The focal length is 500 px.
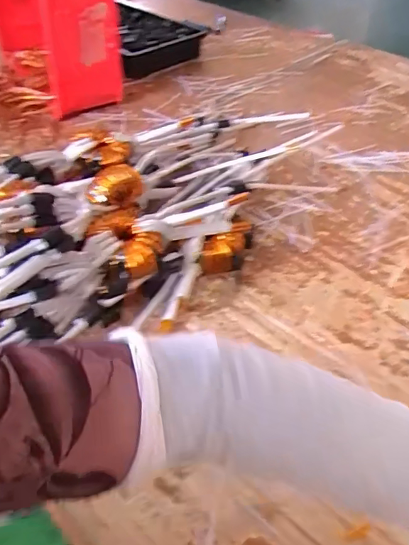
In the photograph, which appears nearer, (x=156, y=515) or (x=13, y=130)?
(x=156, y=515)

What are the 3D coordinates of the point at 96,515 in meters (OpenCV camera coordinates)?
(-0.093, 0.210, 0.446)

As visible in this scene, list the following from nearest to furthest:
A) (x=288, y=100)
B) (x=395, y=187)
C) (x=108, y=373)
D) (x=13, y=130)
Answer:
(x=108, y=373)
(x=395, y=187)
(x=13, y=130)
(x=288, y=100)

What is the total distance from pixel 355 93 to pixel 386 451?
37.84 inches

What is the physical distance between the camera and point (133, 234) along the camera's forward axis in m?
0.586

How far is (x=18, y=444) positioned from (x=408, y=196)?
2.413ft

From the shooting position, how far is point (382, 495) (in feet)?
0.971

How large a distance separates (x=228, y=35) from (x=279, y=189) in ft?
2.351

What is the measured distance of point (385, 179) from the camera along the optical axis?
0.833 m

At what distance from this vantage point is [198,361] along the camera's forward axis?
281 mm

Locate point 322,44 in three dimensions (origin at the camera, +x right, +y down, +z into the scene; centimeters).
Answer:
(30.3, -58.7, 124.3)

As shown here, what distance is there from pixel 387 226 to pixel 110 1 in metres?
0.631

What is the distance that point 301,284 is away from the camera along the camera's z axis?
655 millimetres

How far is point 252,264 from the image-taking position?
0.679 meters

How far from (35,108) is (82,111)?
0.086m

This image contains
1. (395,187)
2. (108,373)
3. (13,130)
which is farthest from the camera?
(13,130)

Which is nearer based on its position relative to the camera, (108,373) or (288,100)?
(108,373)

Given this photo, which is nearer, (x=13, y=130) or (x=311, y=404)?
(x=311, y=404)

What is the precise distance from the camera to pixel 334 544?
1.448 feet

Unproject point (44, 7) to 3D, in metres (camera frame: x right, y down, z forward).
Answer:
(-0.311, -0.515, 0.940)

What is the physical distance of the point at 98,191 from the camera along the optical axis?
1.997 ft

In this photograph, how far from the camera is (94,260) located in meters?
0.569

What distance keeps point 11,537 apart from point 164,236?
1.117ft
